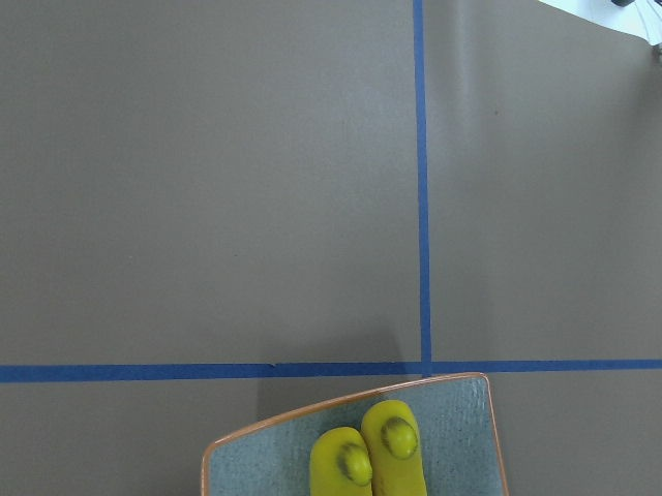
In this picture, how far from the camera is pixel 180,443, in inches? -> 12.5 in
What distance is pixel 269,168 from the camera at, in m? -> 0.375 m
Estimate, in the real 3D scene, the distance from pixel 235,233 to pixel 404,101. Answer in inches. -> 8.0 in
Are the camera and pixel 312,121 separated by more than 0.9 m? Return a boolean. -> false
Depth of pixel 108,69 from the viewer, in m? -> 0.338 m
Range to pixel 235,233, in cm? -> 35.6 cm
